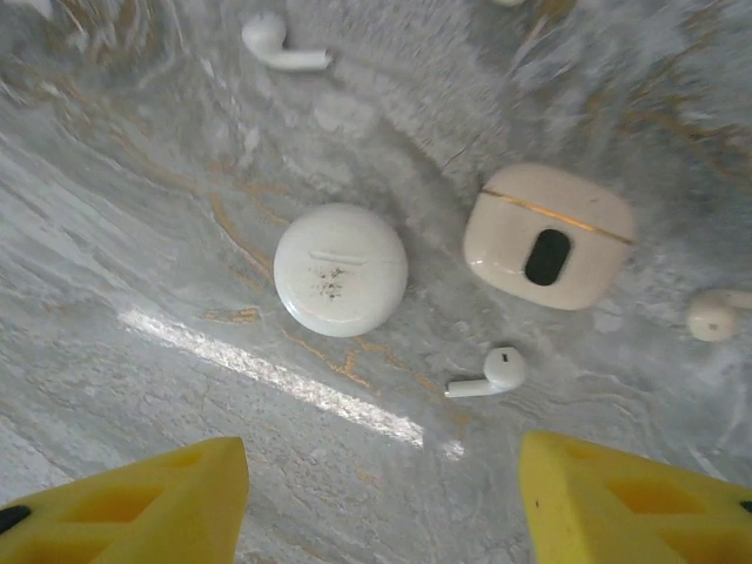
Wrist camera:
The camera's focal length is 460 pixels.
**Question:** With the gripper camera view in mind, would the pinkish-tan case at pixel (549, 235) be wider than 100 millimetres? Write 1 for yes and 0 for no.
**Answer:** 0

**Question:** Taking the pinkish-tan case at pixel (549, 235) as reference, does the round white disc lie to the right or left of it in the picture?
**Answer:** left

